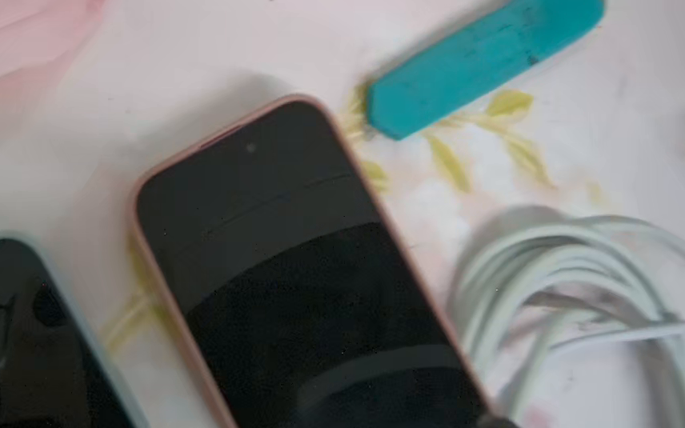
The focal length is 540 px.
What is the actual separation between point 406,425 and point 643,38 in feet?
0.799

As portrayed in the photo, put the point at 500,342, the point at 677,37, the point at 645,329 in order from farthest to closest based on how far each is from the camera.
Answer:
the point at 677,37
the point at 645,329
the point at 500,342

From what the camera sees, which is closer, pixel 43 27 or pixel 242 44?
pixel 43 27

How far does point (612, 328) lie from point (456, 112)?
0.332ft

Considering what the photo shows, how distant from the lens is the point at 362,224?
0.182m

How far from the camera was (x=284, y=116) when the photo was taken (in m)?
0.174

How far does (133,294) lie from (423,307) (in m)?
0.092

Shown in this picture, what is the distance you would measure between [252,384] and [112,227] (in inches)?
2.40

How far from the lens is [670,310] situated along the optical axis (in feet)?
0.824

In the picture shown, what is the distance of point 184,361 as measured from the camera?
0.545 feet

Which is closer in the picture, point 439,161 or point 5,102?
point 5,102

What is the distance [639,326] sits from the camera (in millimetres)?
253

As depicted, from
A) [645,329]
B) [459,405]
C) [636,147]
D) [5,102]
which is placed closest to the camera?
[5,102]

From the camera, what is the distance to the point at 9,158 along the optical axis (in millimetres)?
144

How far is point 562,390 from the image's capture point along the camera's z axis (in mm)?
240

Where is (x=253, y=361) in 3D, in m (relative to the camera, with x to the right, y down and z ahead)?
(-0.028, 0.040, 0.163)

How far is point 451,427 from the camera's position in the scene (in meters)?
0.187

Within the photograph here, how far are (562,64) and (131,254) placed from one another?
22.1 centimetres

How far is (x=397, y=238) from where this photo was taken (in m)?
0.187

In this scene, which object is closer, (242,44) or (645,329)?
(242,44)

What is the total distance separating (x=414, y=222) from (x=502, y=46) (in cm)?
8.3

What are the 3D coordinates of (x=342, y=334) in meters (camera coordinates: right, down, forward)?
(-0.002, 0.034, 0.176)

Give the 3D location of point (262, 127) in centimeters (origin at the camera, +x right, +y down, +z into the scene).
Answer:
(-2.7, -2.6, 17.1)
